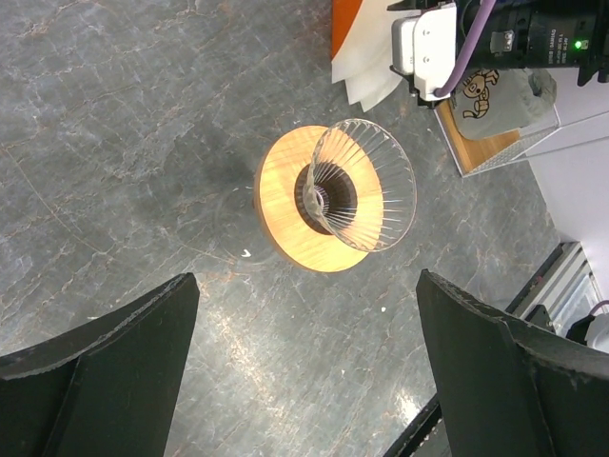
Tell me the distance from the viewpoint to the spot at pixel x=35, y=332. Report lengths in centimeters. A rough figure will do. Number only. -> 34
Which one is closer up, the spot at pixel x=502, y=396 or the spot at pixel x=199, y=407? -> spot at pixel x=502, y=396
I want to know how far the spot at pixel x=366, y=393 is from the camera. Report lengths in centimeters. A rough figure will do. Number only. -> 51
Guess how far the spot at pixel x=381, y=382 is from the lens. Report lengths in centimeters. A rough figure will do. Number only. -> 52
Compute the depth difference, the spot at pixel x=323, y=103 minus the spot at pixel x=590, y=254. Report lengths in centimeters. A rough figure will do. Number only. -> -30
